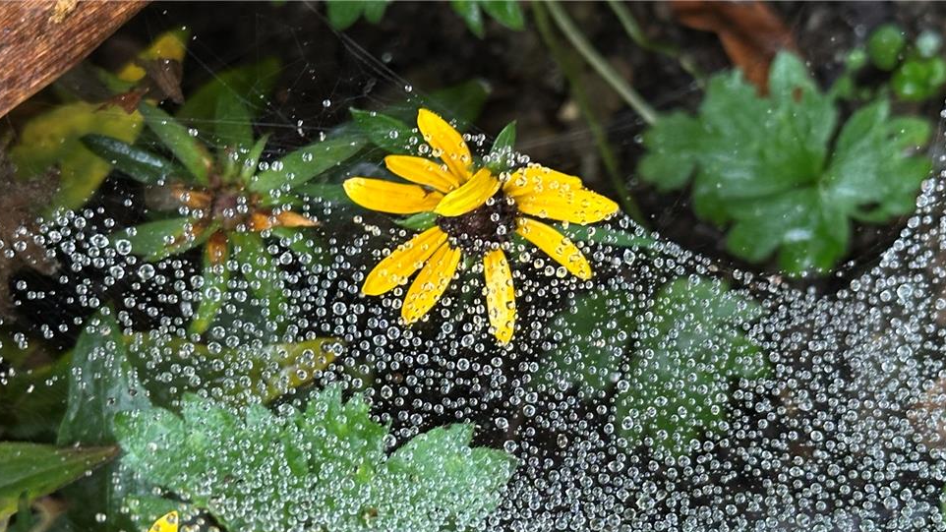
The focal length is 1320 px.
> Length of the straight line joining the yellow flower at (x=472, y=220) and the yellow flower petal at (x=564, y=203)? No need to be exact.
I get 2 cm.
> From this photo, how wide is the green plant sprout at (x=788, y=167)? No need to be exact.
Probably around 6 cm.
> Tell me how far into the scene the yellow flower at (x=472, y=220) sits, measured from the camera. No need to be exact.
Depth: 26 cm.
